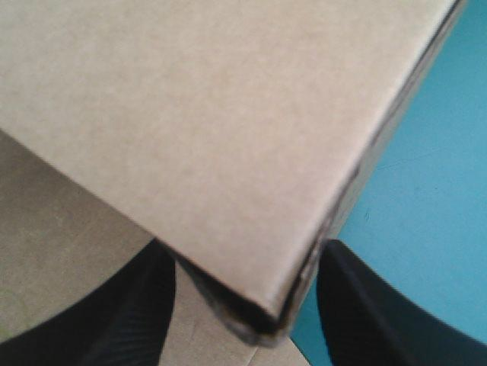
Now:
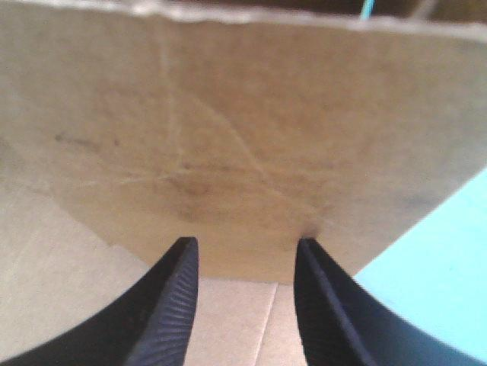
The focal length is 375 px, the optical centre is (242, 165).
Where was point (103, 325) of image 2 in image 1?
on the gripper
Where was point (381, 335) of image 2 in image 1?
on the gripper
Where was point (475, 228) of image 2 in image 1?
[456, 306]
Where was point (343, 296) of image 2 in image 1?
on the gripper
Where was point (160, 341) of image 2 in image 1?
on the gripper
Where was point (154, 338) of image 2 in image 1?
on the gripper
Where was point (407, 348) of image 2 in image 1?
on the gripper
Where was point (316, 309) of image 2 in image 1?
on the gripper
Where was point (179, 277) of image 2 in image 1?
on the gripper
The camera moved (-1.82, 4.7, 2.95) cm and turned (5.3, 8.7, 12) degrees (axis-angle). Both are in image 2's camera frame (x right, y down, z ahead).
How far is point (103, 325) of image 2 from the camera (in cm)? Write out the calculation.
Same point in image 1: it moves with the camera, so can't triangulate
Depth: about 7.1 cm
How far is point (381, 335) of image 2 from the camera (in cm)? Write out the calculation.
Same point in image 1: it moves with the camera, so can't triangulate
Depth: about 7.0 cm
